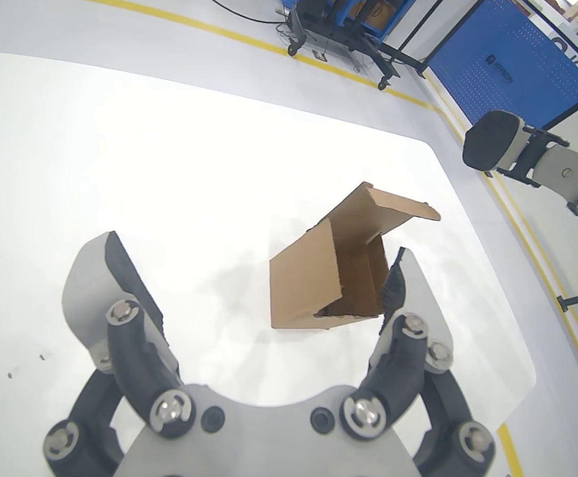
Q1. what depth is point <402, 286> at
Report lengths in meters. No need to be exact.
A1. 0.10 m

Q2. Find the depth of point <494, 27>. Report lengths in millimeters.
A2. 2476 mm

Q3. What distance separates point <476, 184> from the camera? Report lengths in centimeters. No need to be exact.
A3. 248 cm

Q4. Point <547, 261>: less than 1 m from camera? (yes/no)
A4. No

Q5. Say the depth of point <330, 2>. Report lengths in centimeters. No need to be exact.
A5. 203 cm

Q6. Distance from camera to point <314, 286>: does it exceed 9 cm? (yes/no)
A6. Yes

